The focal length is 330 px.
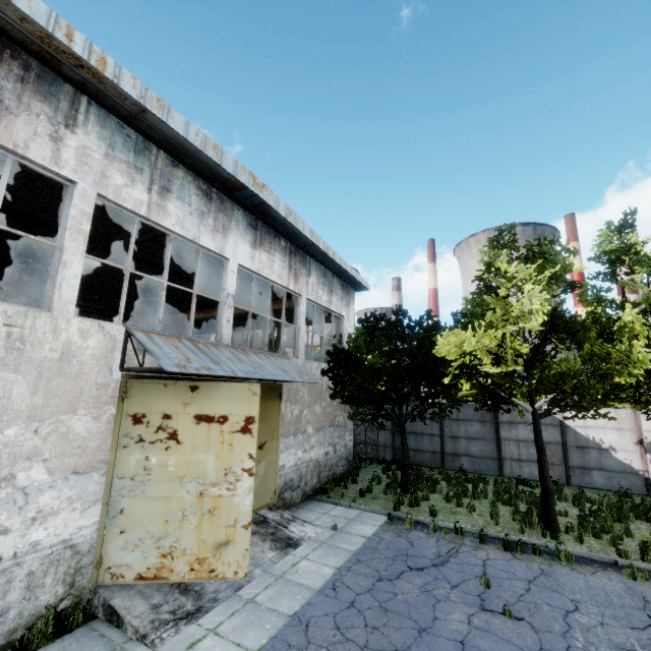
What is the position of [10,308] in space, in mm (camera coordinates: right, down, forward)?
(-5210, -278, 5387)

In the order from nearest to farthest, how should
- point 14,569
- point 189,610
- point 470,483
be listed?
point 14,569
point 189,610
point 470,483

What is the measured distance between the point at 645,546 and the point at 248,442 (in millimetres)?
11419

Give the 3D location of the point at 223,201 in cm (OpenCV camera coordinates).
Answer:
(-309, -374, 985)

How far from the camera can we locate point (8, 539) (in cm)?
517

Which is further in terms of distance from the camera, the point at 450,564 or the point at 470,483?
the point at 470,483

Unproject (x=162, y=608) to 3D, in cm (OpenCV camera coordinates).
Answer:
(-301, 522, 599)

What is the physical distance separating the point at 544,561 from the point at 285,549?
22.0ft

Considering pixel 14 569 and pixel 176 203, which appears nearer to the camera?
pixel 14 569

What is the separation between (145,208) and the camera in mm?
7629

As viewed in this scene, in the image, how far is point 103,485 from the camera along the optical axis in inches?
253

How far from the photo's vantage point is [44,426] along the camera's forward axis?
5668 mm

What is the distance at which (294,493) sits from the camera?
1198 centimetres

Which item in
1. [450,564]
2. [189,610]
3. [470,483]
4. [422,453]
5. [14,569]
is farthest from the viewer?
[422,453]

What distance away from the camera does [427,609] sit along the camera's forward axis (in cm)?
639

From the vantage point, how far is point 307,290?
1386 cm

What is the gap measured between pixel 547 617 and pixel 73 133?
43.2ft

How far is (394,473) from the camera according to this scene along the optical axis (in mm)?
15820

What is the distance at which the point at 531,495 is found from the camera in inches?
545

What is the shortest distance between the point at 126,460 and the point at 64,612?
8.33ft

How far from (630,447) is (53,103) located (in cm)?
2333

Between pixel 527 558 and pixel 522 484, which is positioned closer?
pixel 527 558

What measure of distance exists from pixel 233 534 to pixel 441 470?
13.7m
